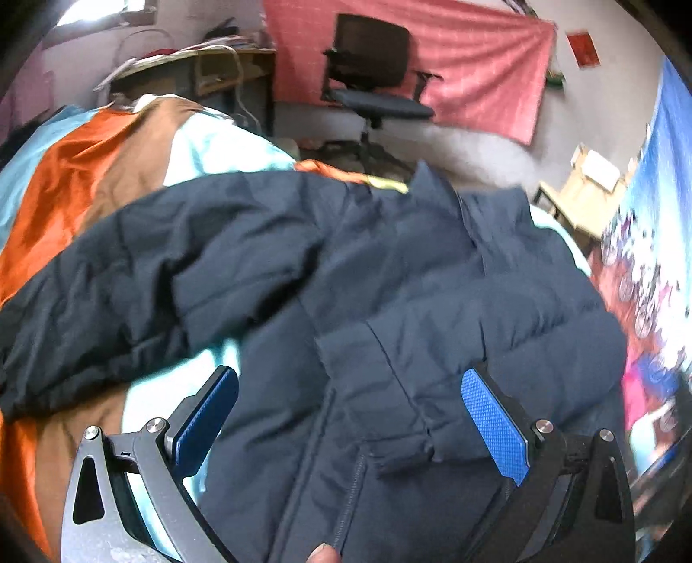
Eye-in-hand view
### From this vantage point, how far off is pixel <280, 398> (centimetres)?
18.4 centimetres

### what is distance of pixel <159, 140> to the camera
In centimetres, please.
29.9 centimetres

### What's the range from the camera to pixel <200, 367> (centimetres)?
21.5 centimetres

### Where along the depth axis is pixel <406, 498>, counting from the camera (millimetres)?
140 millimetres

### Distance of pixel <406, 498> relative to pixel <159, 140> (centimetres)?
54.1 centimetres

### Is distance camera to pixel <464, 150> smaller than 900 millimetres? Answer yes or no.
No

